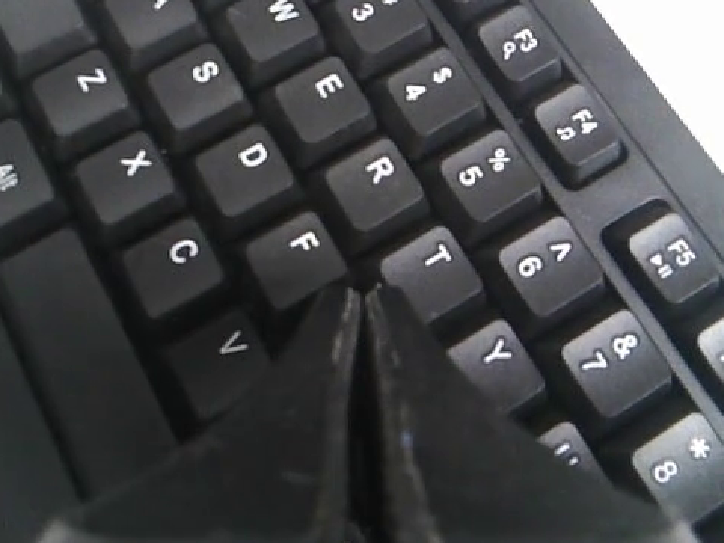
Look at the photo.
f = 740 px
To bring the tool in line with the keyboard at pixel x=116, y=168, nudge it left.
Along where the gripper points, the separation between its tips and the keyboard is 25 mm.
In the eye-in-hand camera, the up/down gap between the gripper's aim and the keyboard is 27 mm up.
